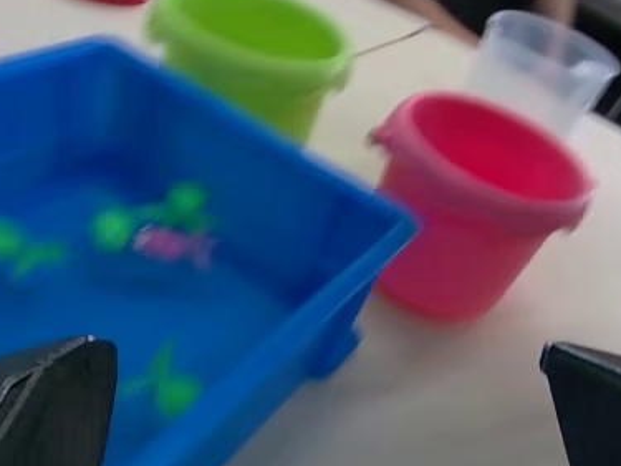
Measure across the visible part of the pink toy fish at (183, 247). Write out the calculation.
Actual size ~ 3.7 cm
Endpoints: (135, 239), (211, 253)
Size in pixels = sqrt((211 - 135)**2 + (253 - 239)**2) = 77 px
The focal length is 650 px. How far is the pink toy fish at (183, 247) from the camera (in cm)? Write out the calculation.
Distance = focal length * actual size / size in pixels = 650 * 3.7 / 77 = 31.2 cm
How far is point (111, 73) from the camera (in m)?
0.33
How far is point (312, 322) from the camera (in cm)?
23.3
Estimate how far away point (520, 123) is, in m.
0.39
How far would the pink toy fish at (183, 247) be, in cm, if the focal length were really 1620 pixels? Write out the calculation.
Distance = focal length * actual size / size in pixels = 1620 * 3.7 / 77 = 77.8 cm
